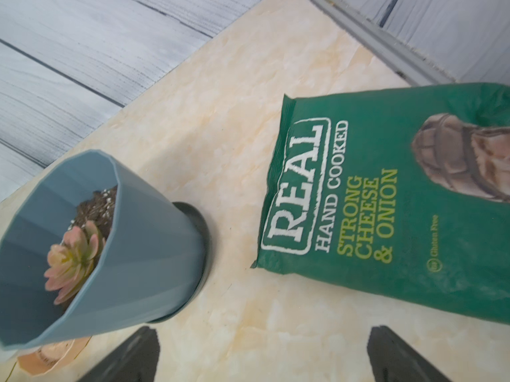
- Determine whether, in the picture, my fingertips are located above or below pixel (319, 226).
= below
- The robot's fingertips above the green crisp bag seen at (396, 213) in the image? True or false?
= false
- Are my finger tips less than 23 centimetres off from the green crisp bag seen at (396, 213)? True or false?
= true
